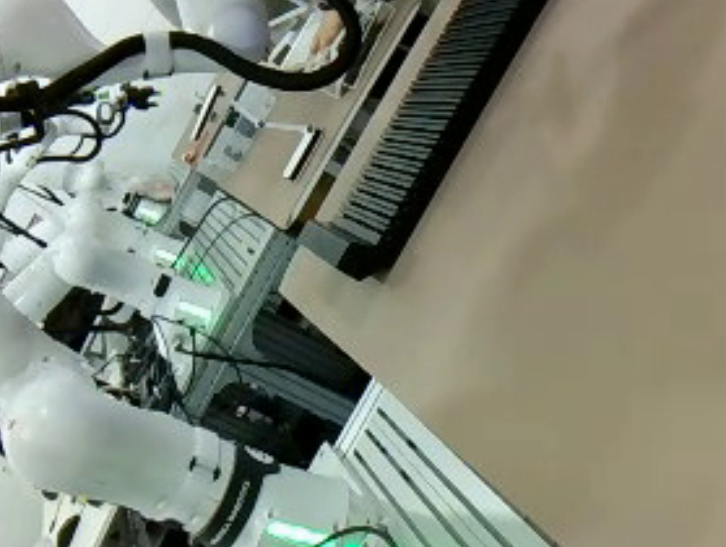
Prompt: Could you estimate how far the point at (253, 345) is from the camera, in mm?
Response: 2116

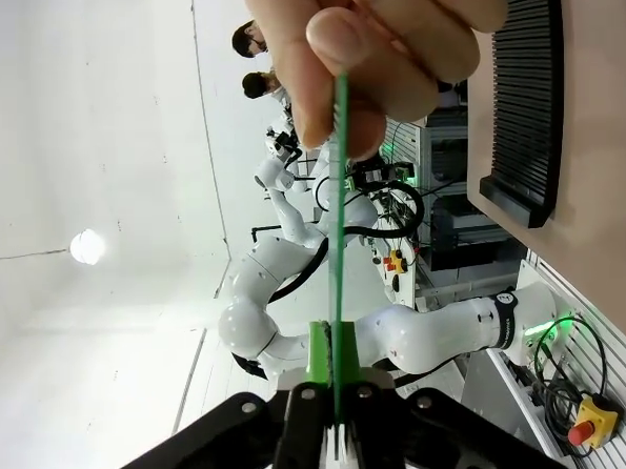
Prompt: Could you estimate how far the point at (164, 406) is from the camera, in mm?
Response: 3038

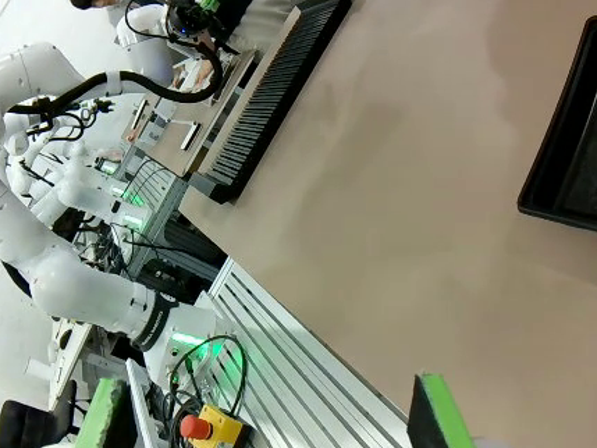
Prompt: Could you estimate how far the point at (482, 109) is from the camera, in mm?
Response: 465

